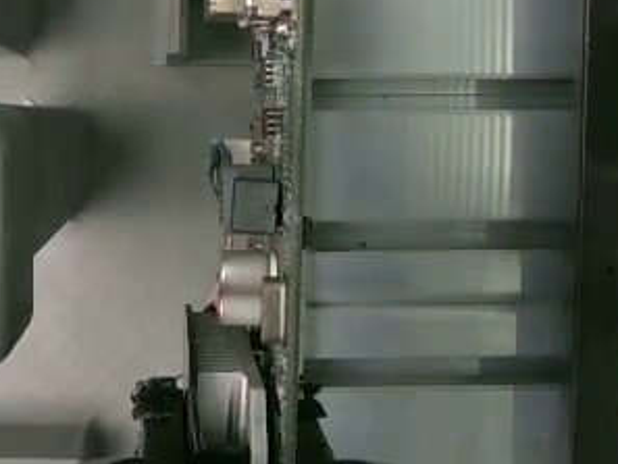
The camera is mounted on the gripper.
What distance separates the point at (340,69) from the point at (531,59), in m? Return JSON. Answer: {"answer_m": 0.053}
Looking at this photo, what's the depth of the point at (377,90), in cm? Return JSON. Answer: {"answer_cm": 22.9}
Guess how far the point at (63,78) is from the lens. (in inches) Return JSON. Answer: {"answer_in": 8.3}
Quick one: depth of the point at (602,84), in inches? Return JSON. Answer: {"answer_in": 8.7}
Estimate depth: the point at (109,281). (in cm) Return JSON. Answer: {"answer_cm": 22.2}
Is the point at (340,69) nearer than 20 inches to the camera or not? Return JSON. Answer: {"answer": true}
